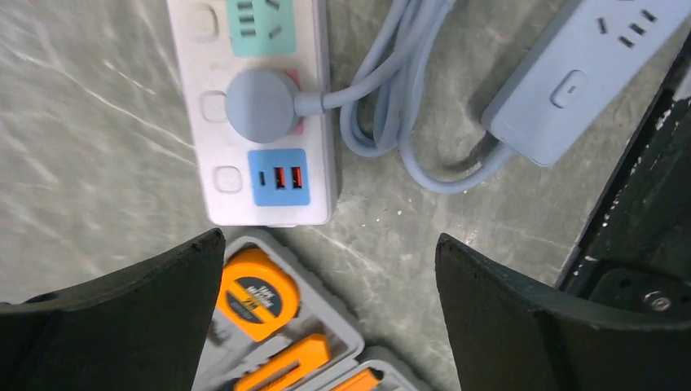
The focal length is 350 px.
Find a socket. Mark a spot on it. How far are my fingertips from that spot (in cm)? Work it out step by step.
Where the fingertips would meet: pixel (330, 239), depth ≈ 14.9 cm
Socket: pixel (603, 37), depth ≈ 16.5 cm
Ahead = object depth − fingertip depth = 16.5 − 14.9 = 1.6 cm
Right of the fingertips ≈ 12.9 cm
Down from the fingertips ≈ -9.4 cm
Straight-line distance = √(ahead² + right² + down²) = √(1.6² + 12.9² + (-9.4)²) = 16.0 cm
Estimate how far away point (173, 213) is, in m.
0.26
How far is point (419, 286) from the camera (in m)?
0.26
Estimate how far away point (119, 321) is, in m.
0.08
